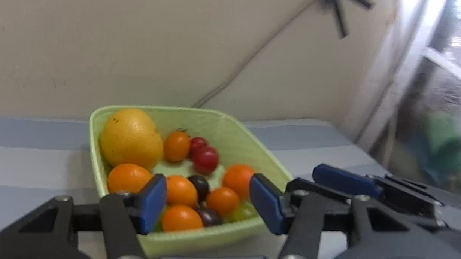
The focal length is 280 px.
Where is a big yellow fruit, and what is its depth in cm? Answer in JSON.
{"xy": [130, 137], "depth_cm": 24.2}
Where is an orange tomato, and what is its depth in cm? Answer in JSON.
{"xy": [238, 174], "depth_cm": 25.9}
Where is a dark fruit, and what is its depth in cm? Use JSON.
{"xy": [205, 159], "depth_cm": 30.1}
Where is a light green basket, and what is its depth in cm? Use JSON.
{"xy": [236, 146], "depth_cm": 32.4}
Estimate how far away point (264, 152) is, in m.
0.290
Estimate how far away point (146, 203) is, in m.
0.106
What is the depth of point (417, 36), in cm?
49.4
